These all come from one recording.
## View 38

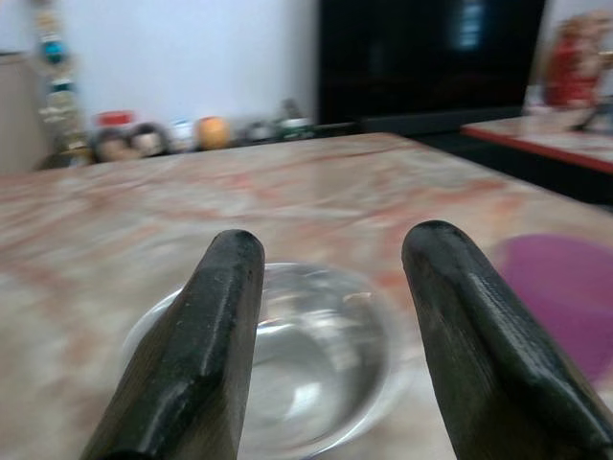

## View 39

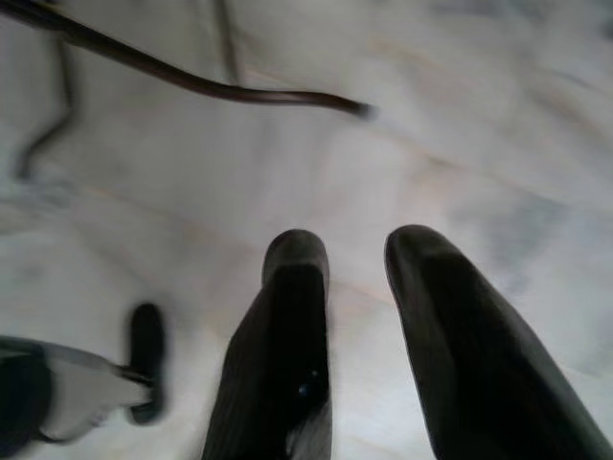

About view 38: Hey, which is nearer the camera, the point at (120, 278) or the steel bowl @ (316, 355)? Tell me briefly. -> Closer: the steel bowl @ (316, 355)
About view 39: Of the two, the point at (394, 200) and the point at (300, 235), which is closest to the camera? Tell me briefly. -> The point at (300, 235).
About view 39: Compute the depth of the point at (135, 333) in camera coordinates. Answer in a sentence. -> That's 25.0 in.
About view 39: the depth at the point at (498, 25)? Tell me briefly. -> Around 29.9 in.
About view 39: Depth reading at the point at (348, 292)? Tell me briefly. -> 25.1 in, roughly.
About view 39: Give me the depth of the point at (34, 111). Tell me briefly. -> Roughly 30.7 in from the viewpoint.
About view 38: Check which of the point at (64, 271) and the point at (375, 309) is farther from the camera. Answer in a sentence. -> The point at (64, 271) is further away.
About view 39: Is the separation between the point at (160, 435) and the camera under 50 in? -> yes
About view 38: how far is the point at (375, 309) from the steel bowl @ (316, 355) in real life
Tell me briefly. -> Estimated: 1.8 in.
